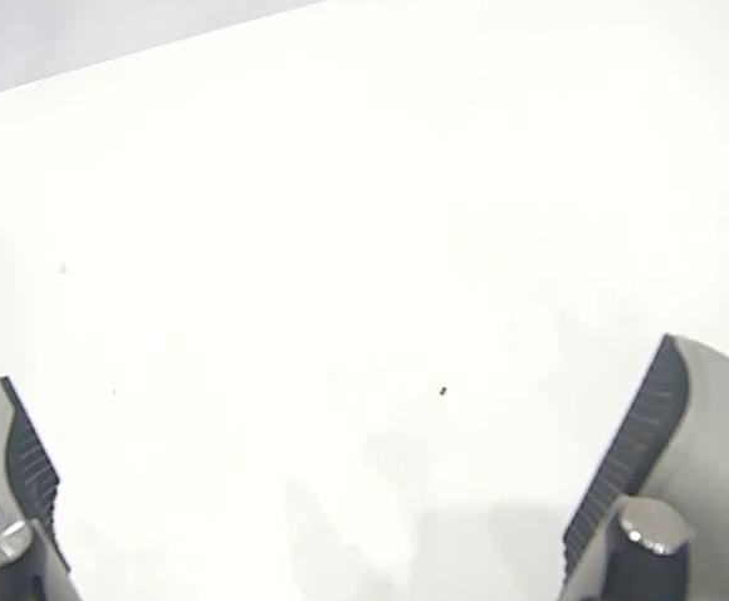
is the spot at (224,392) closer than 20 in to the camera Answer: yep
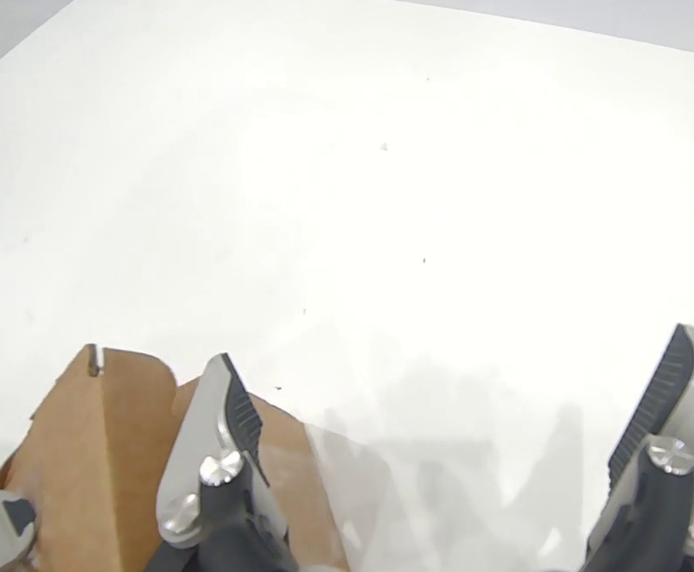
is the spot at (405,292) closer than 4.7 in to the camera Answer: nope
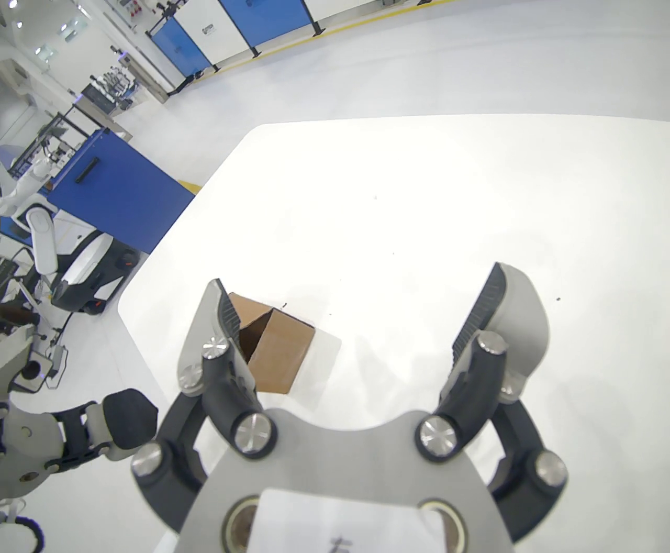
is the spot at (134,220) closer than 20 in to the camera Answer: nope
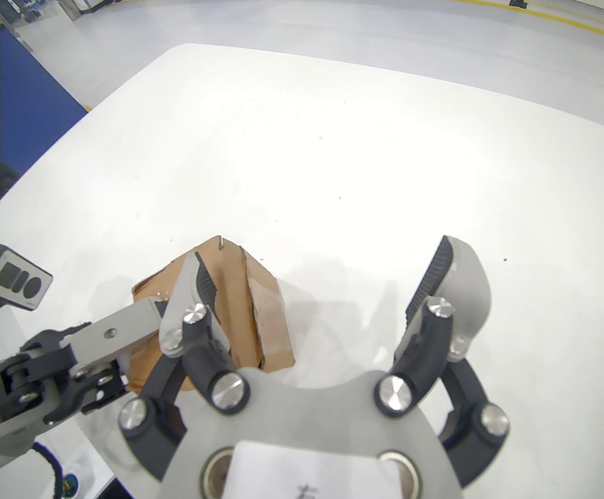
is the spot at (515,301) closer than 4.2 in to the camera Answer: nope
